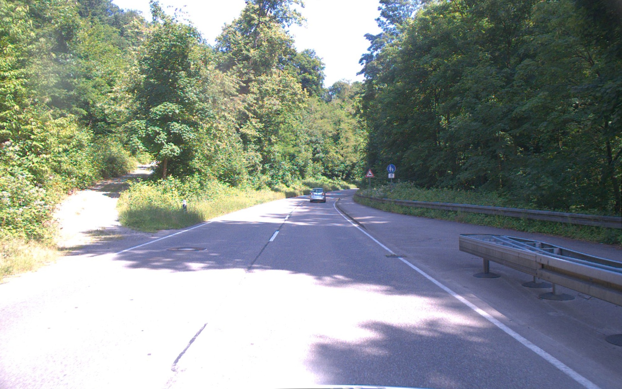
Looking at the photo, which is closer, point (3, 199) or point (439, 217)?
point (3, 199)

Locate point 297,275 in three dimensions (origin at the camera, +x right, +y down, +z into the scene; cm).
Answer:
(-34, 149, 980)

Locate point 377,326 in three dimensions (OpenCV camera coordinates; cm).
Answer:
(71, 150, 610)

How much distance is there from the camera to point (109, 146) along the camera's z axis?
44.0 meters

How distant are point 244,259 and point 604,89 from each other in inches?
408

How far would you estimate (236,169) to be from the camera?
5428 centimetres

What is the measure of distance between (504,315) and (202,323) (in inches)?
148

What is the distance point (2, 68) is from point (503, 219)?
1782cm

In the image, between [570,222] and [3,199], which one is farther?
[570,222]

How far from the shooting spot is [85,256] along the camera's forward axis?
12362mm

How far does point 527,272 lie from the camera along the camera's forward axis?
740 cm

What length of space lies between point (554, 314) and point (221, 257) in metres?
7.60

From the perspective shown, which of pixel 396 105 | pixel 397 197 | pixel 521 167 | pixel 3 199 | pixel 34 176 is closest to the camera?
pixel 3 199

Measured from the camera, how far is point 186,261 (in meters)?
11.5

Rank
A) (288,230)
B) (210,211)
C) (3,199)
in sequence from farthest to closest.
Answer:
1. (210,211)
2. (288,230)
3. (3,199)

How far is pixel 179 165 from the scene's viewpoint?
29.4 meters

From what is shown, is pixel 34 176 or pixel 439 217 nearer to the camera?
pixel 34 176

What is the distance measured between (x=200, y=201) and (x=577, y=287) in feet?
85.9

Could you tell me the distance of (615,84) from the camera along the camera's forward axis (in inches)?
533

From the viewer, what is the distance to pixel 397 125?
5175 cm

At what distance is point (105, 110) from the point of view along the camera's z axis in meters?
40.7

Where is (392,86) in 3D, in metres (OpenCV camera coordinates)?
(6.44, -8.41, 43.85)

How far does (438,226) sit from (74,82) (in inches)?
950
